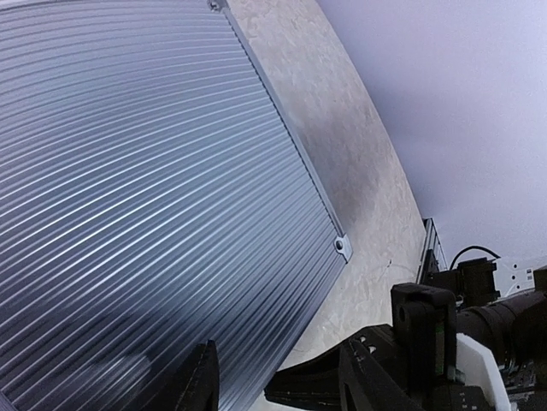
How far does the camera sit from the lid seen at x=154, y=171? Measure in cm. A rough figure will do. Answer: 11
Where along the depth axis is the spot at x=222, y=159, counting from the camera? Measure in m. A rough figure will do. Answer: 0.14
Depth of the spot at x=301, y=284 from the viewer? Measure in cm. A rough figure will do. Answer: 15
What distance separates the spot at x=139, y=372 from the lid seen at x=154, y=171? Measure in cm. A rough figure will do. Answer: 7
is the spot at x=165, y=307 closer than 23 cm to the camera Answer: Yes
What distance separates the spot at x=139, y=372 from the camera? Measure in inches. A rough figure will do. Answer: 3
